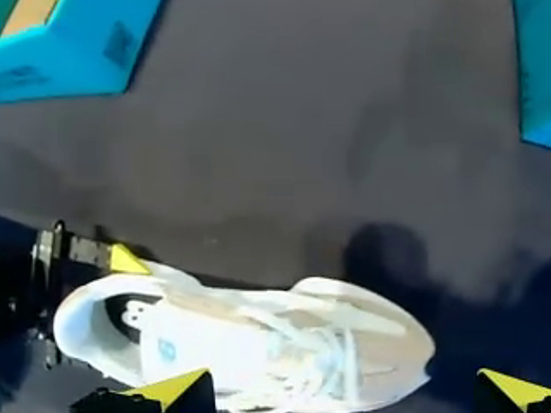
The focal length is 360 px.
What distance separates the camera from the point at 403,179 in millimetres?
299

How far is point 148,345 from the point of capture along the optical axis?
0.206m

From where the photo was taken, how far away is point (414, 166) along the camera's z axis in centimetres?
29.9

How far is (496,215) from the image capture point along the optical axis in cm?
27.9

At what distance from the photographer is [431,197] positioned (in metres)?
0.293

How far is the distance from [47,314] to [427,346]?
313mm

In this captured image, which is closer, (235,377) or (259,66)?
(235,377)

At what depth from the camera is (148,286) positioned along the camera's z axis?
0.766 ft

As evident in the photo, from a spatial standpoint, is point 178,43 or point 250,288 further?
point 178,43

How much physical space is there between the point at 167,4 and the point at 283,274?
0.340 m

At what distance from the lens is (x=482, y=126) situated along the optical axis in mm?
292

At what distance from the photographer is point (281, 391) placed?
0.676 ft

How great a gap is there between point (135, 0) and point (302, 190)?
0.278 metres

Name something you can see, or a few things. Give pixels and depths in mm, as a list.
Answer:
- sneaker (255, 339): 204 mm

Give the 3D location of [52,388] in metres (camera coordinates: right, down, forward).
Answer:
(-0.287, 0.205, 0.343)

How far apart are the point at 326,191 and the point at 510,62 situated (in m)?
0.236

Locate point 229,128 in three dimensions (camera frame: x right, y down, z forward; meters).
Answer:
(-0.044, -0.073, 0.335)

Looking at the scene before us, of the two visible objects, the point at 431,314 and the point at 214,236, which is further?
the point at 214,236
